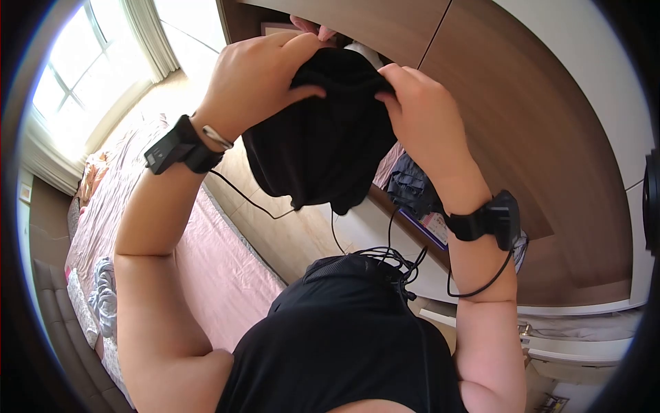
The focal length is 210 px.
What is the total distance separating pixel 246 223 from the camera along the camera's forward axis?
144.7 cm

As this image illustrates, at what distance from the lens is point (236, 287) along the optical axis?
2.911ft

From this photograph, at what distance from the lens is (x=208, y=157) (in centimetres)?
19.6

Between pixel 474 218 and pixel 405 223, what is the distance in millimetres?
542

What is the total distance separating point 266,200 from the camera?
1.565 metres

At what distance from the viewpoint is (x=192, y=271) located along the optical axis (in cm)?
87.7

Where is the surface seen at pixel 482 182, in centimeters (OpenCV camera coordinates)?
(16.4, -2.4, 20.1)

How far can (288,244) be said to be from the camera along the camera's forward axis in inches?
58.48

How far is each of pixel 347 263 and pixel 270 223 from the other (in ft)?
3.727

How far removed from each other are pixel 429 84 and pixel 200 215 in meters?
1.179

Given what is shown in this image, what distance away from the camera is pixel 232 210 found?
4.881ft

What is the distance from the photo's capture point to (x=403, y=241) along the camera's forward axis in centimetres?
178.0

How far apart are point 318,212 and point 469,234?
1372 mm

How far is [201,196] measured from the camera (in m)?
1.000

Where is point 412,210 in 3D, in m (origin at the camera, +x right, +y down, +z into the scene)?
(0.254, 0.026, 0.700)

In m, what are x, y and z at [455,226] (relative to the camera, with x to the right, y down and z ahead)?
(0.144, 0.029, 0.233)
